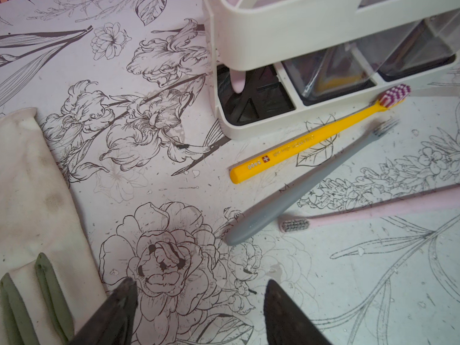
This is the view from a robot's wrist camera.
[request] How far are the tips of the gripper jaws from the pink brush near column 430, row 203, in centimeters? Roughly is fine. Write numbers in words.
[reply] Twenty centimetres.
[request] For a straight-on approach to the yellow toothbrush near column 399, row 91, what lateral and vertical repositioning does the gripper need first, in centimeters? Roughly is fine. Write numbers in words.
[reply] Right by eighteen centimetres, up by seven centimetres.
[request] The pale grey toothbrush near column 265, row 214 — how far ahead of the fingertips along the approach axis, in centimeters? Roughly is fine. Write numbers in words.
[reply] Seven centimetres.
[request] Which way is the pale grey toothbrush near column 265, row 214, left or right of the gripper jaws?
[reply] Right.
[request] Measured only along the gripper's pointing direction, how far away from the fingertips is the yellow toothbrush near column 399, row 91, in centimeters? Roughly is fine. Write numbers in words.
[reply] Thirteen centimetres.
